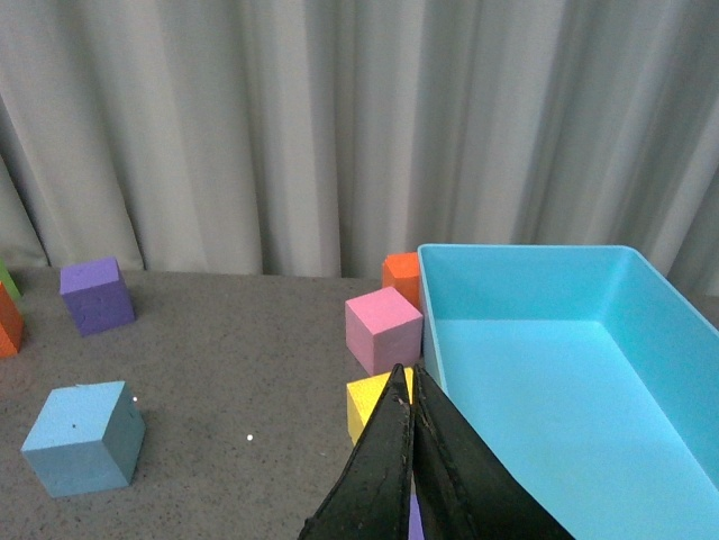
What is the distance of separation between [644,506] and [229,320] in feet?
1.468

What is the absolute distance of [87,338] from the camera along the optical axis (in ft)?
1.694

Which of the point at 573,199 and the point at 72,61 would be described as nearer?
the point at 72,61

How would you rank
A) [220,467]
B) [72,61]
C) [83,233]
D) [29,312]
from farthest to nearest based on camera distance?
1. [83,233]
2. [29,312]
3. [72,61]
4. [220,467]

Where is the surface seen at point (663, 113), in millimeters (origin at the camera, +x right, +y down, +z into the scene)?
(369, -198, 539)

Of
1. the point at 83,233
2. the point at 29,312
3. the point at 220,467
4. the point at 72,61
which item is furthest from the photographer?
the point at 83,233

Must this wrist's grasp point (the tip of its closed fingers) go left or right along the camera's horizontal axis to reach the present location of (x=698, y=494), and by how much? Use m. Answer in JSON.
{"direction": "right", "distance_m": 0.263}

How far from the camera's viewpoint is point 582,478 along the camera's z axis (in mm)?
367

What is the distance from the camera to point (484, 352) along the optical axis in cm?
49.1

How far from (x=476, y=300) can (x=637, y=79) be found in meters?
0.300

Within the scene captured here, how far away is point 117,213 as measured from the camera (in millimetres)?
591

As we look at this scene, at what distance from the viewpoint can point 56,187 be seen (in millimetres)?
554

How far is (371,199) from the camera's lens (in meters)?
0.615

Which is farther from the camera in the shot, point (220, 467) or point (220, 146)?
point (220, 146)

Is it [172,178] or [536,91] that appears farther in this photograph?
[172,178]

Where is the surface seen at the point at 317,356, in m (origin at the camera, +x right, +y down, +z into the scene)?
(-0.047, 0.088, 0.492)

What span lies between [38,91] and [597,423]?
0.672 m

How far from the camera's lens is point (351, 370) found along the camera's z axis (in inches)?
18.57

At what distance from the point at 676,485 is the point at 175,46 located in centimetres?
62.2

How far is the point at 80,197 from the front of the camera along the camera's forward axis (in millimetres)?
566

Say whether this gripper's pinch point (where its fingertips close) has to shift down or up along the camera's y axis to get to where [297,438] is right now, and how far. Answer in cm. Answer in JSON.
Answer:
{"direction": "down", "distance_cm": 12.3}

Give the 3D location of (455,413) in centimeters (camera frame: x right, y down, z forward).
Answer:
(1.7, 2.5, 8.2)

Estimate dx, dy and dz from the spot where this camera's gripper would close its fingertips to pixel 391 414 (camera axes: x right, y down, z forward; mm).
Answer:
(-2, 3, -20)

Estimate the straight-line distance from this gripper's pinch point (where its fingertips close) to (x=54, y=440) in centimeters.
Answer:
33.7

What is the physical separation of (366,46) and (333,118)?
9.0 centimetres

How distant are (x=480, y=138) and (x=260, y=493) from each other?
471mm

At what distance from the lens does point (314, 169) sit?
550mm
